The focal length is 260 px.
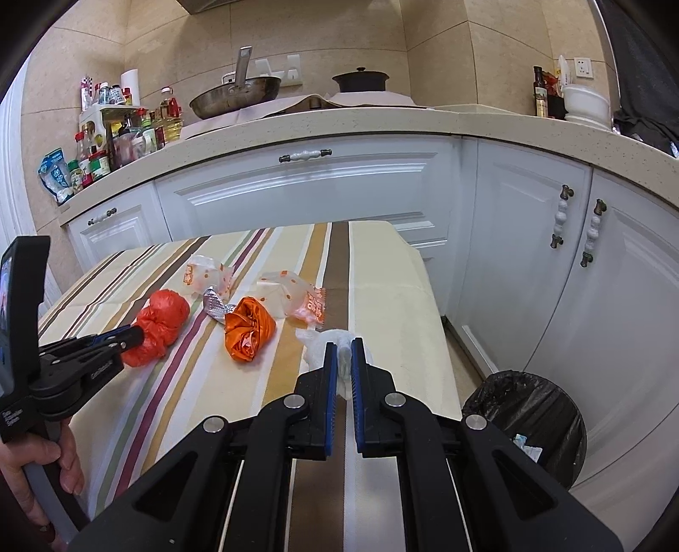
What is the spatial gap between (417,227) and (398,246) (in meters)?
0.379

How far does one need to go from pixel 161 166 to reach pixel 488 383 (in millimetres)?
825

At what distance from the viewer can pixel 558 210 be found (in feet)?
1.040

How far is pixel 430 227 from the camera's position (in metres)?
0.710

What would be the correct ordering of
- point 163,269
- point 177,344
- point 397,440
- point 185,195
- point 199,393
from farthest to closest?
point 185,195
point 163,269
point 177,344
point 199,393
point 397,440

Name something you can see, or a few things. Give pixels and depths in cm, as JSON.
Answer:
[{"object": "black liner", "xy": [526, 421], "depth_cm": 35.9}]

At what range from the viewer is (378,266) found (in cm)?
31.8

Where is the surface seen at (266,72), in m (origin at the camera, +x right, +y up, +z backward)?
(-0.305, 0.843, -0.741)

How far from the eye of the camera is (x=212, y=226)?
0.588 m

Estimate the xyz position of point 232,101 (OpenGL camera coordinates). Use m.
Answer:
(-0.322, 0.537, -0.568)

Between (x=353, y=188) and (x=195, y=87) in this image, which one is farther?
(x=195, y=87)

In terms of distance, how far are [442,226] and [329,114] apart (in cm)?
44.3

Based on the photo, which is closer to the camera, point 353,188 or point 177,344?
point 177,344

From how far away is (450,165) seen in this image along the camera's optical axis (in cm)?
61.1

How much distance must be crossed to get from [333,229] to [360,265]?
5.40 inches

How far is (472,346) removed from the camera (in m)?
0.739

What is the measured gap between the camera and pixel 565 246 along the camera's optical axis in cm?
34.2

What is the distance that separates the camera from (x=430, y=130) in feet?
1.751
